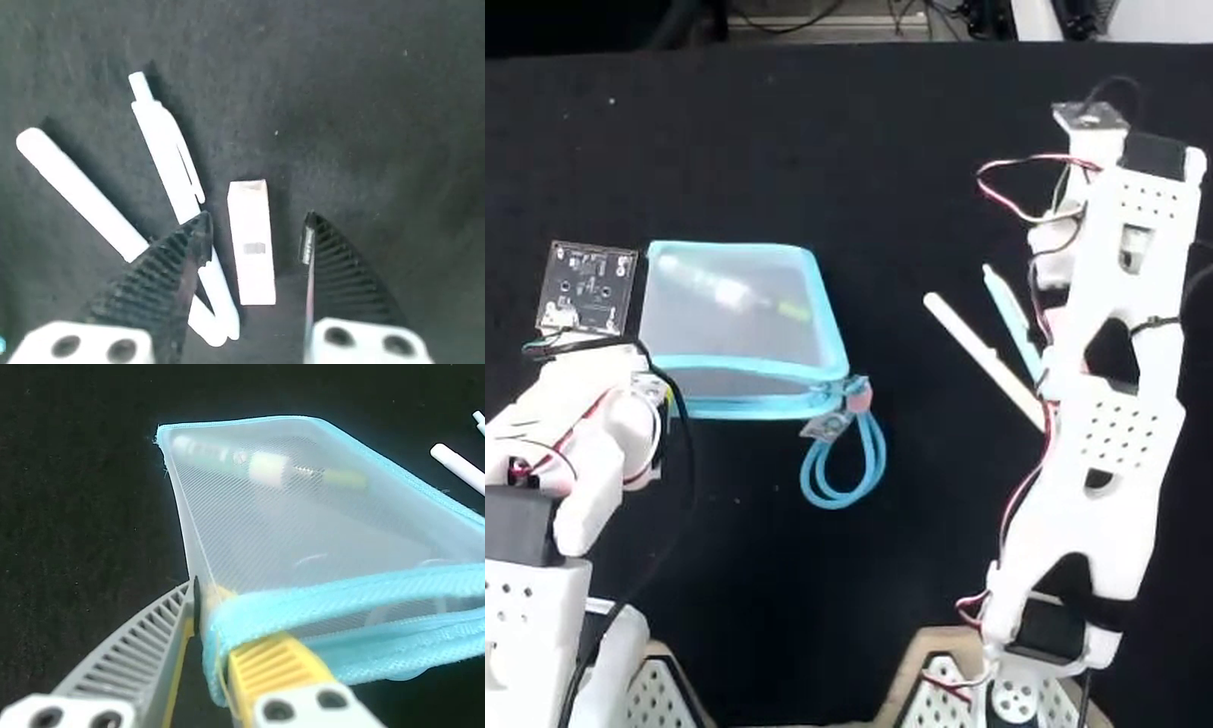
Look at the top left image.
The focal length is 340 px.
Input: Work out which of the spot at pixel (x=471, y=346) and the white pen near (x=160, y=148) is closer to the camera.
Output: white pen near (x=160, y=148)
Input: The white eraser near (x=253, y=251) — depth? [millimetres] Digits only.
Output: 150
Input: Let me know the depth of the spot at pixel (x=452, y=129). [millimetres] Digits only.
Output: 140
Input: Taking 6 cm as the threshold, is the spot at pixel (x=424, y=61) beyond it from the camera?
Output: yes
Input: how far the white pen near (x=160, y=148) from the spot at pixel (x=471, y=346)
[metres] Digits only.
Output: 0.202
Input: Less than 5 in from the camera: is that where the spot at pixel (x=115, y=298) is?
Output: yes
